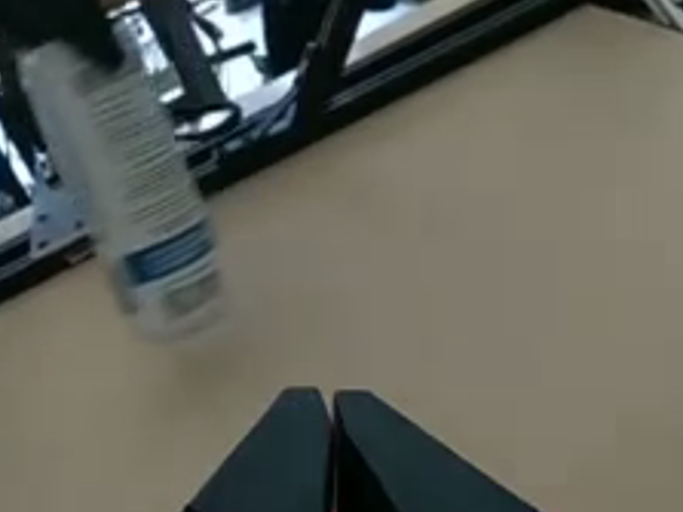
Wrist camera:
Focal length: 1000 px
Compute the depth of the spot at (154, 164) in camera coordinates.
A) 47.8 cm
B) 23.0 cm
A) 47.8 cm
How do the spot at (44, 452) and the spot at (565, 1) compare, which is closer to the camera?
A) the spot at (565, 1)
B) the spot at (44, 452)
B) the spot at (44, 452)
Of the spot at (647, 102) and the spot at (231, 197), which lies nearer to the camera?
A) the spot at (231, 197)
B) the spot at (647, 102)
B) the spot at (647, 102)
Who's closer to the camera, the spot at (56, 1) or the spot at (283, 507)?
A) the spot at (56, 1)
B) the spot at (283, 507)
B) the spot at (283, 507)
Measure the straight-line distance from the spot at (154, 164) to the spot at (647, 102).
A) 14.2 cm
B) 29.8 cm
B) 29.8 cm
